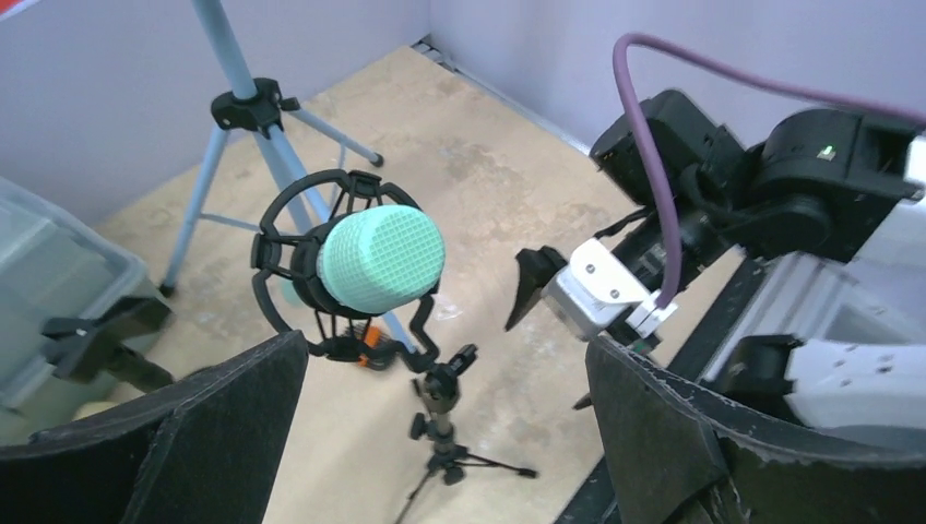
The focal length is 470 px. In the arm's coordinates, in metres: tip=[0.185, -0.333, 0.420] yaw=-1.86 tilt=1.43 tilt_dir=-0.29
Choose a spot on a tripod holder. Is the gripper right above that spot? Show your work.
Tripod holder: at (438, 386)
Where the gripper would land: (448, 505)
Error right in the picture ≈ -0.006 m
Error up in the picture ≈ 0.026 m
Picture right, in the arm's axes = (cos(yaw), sin(yaw)) = (cos(-1.86), sin(-1.86)) = (-0.285, -0.958)
Picture up, in the arm's axes = (-sin(yaw), cos(yaw)) = (0.958, -0.285)
Move = error right × picture right + error up × picture up = -0.006 × (-0.285, -0.958) + 0.026 × (0.958, -0.285) = (0.027, -0.002) m
Goal = tip + move = (0.185, -0.333) + (0.027, -0.002) = (0.212, -0.335) m
Length of the move = √(0.027² + (-0.002)²) = 0.027 m
Lined up (within 0.02 m)? 0.027 ≥ 0.02, so no
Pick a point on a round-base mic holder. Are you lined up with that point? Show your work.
Round-base mic holder: at (365, 195)
Where the gripper would land: (448, 505)
Error right in the picture ≈ -0.046 m
Error up in the picture ≈ 0.107 m
Picture right, in the arm's axes = (cos(yaw), sin(yaw)) = (cos(-1.86), sin(-1.86)) = (-0.285, -0.958)
Picture up, in the arm's axes = (-sin(yaw), cos(yaw)) = (0.958, -0.285)
Move = error right × picture right + error up × picture up = -0.046 × (-0.285, -0.958) + 0.107 × (0.958, -0.285) = (0.116, 0.014) m
Goal = tip + move = (0.185, -0.333) + (0.116, 0.014) = (0.301, -0.319) m
Length of the move = √(0.116² + 0.014²) = 0.117 m
Lined up (within 0.02 m)? 0.117 ≥ 0.02, so no
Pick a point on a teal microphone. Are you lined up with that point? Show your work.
Teal microphone: at (380, 259)
Where the gripper would land: (448, 505)
Error right in the picture ≈ -0.026 m
Error up in the picture ≈ 0.037 m
Picture right, in the arm's axes = (cos(yaw), sin(yaw)) = (cos(-1.86), sin(-1.86)) = (-0.285, -0.958)
Picture up, in the arm's axes = (-sin(yaw), cos(yaw)) = (0.958, -0.285)
Move = error right × picture right + error up × picture up = -0.026 × (-0.285, -0.958) + 0.037 × (0.958, -0.285) = (0.043, 0.014) m
Goal = tip + move = (0.185, -0.333) + (0.043, 0.014) = (0.228, -0.319) m
Length of the move = √(0.043² + 0.014²) = 0.045 m
Lined up (within 0.02 m)? 0.045 ≥ 0.02, so no
